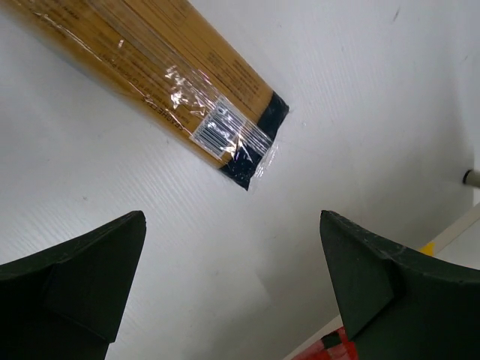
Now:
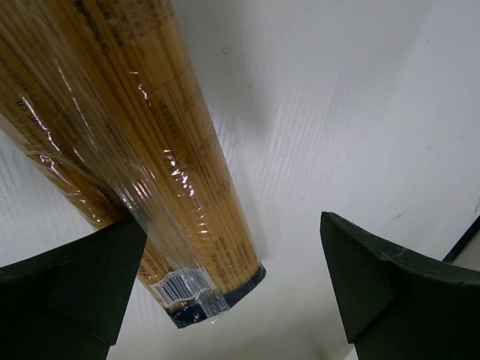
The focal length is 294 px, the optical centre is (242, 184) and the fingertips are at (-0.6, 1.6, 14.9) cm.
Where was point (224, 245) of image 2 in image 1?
[218, 61]
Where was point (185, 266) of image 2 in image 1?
[210, 101]
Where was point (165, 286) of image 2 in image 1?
[203, 134]
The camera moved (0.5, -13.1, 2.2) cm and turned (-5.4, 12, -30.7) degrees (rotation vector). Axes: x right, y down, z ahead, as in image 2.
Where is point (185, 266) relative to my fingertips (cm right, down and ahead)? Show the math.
Same point in image 1: (210, 101)
Lens distortion: small
Without the rotation = (210, 101) rotated by (5.4, -12, 30.7) degrees = (205, 47)
Disparity in y = 47 − 266 = -219 px
Pixels from centre = 47 − 184 = -137 px
Depth = (focal length × move down − pixels from centre × move ahead) / disparity = (294 × (-13.1) − (-137) × 2.2) / (-219) = (-3851.4 − (-301.4)) / (-219) = -3550 / (-219) = 16.2 cm
Right of the camera = (x − centre x) × depth / focal length = (185 − 242) × 16.2 / 294 = -3.1 cm
Down from the camera = (y − centre y) × depth / focal length = (266 − 184) × 16.2 / 294 = 4.5 cm
Offset = (right, down, depth) − fingertips = (-3.1, 4.5, 16.2) − (-0.6, 1.6, 14.9) = (-2.5, 2.9, 1.3) cm
Between the fingers? no
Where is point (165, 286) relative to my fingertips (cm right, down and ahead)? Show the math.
Same point in image 1: (203, 134)
Lens distortion: small
Without the rotation = (203, 134) rotated by (5.4, -12, 30.7) degrees = (180, 73)
Disparity in y = 73 − 286 = -213 px
Pixels from centre = 73 − 184 = -111 px
Depth = (focal length × move down − pixels from centre × move ahead) / disparity = (294 × (-13.1) − (-111) × 2.2) / (-213) = (-3851.4 − (-244.2)) / (-213) = -3607.2 / (-213) = 16.9 cm
Right of the camera = (x − centre x) × depth / focal length = (165 − 242) × 16.9 / 294 = -4.4 cm
Down from the camera = (y − centre y) × depth / focal length = (286 − 184) × 16.9 / 294 = 5.9 cm
Offset = (right, down, depth) − fingertips = (-4.4, 5.9, 16.9) − (-0.6, 1.6, 14.9) = (-3.8, 4.3, 2.0) cm
Between the fingers? no
